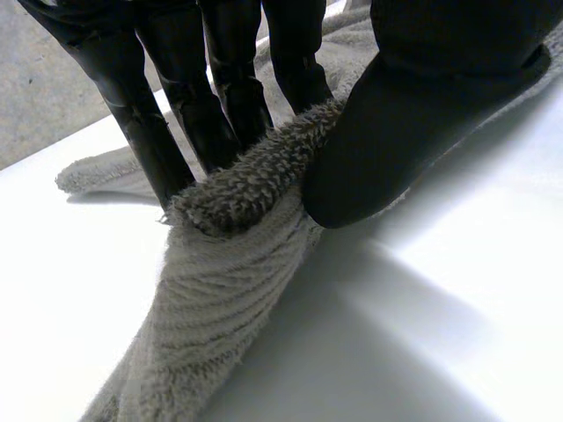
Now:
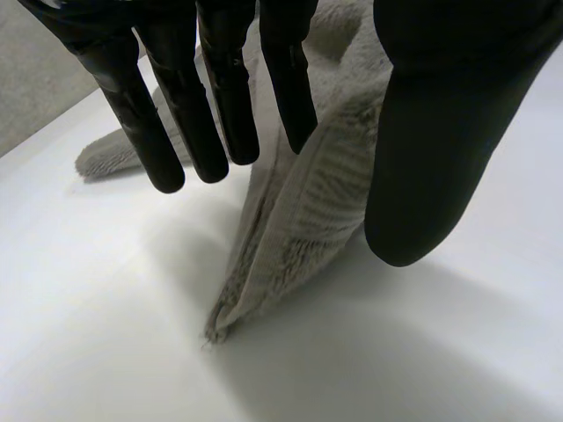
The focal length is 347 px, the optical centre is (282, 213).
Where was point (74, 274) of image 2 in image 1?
[38, 297]
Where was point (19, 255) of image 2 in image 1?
out of view
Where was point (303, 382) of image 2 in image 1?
out of view
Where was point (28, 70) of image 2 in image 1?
[63, 82]
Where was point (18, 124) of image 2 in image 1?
[44, 130]
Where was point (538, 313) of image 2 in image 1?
out of view
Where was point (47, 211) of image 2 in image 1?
[39, 223]
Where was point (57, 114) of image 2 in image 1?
[83, 126]
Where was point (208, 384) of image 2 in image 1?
out of view
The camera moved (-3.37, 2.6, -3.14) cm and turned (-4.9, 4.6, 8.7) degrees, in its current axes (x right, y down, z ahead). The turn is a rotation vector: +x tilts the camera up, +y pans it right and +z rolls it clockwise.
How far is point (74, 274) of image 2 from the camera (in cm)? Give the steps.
In image 1: (38, 297)
Lens distortion: small
Without the rotation = (38, 297) rotated by (4.9, -4.6, -8.7) degrees = (14, 310)
Parallax in x = 14 − 74 = -60 px
Pixels from centre = 14 − 282 = -268 px
Depth = (focal length × move right − pixels from centre × move ahead) / parallax = (347 × (-3.37) − (-268) × (-3.14)) / (-60) = (-1169.39 − 841.52) / (-60) = -2010.91 / (-60) = 33.5 cm
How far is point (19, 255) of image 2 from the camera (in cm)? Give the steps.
In image 1: out of view, so can't triangulate
Depth ≈ 36.9 cm
